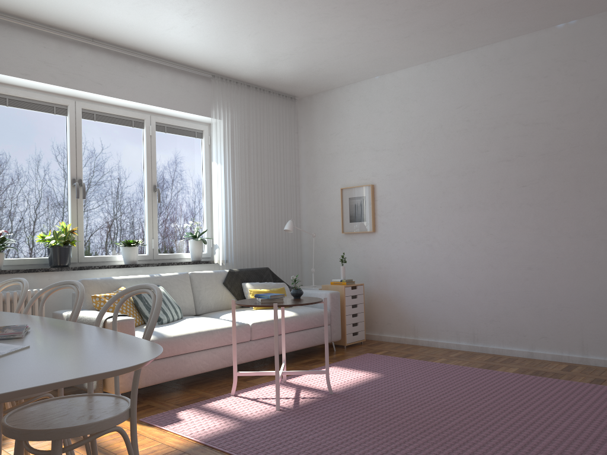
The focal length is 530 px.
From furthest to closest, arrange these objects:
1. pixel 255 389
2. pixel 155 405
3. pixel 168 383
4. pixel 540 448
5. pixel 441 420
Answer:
pixel 168 383 > pixel 255 389 > pixel 155 405 > pixel 441 420 > pixel 540 448

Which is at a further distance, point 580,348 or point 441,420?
point 580,348

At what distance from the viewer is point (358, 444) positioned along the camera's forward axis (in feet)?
8.98

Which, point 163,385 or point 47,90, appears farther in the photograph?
point 47,90

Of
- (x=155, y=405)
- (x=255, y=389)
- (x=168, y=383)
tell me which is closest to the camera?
(x=155, y=405)

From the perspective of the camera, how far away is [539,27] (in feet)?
15.0

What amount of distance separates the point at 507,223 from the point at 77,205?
3903mm

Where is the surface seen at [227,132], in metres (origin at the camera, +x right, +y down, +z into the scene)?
(-0.82, -1.12, 5.64)

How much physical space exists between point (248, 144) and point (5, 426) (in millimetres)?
4514

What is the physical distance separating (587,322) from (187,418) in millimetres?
3328

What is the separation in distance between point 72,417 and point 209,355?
2.35 metres

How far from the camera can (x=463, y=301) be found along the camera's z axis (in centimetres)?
512

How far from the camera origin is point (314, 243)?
6.41m

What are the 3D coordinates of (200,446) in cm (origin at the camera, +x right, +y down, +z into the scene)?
(-55, 112, 280)

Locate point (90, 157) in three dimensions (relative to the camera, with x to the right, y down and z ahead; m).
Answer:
(-1.96, -0.73, 4.83)

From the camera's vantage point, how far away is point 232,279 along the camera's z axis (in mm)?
5221

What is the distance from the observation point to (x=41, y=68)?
4285mm

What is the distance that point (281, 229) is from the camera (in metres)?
6.18

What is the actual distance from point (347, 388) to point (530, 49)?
11.1 ft

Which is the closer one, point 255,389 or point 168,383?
point 255,389

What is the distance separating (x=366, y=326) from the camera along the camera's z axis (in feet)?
19.4

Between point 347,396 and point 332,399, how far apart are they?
0.13 metres

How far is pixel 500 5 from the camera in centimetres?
413
